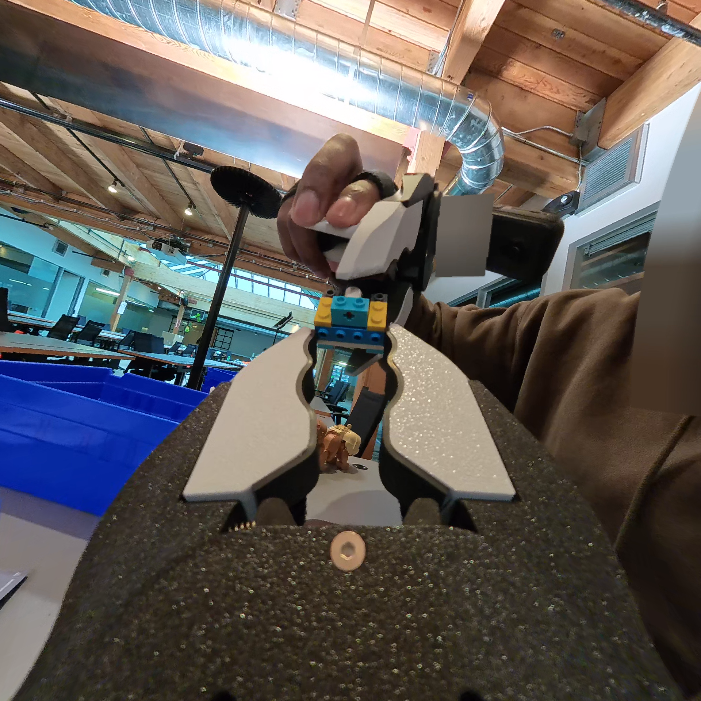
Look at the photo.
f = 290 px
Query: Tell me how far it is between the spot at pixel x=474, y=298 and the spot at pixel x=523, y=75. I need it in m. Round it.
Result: 2.0 m
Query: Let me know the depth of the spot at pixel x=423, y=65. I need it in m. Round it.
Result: 2.1 m
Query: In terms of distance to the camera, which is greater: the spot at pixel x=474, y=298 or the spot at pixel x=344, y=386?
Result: the spot at pixel x=344, y=386
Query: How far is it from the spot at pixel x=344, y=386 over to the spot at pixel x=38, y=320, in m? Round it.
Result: 4.9 m
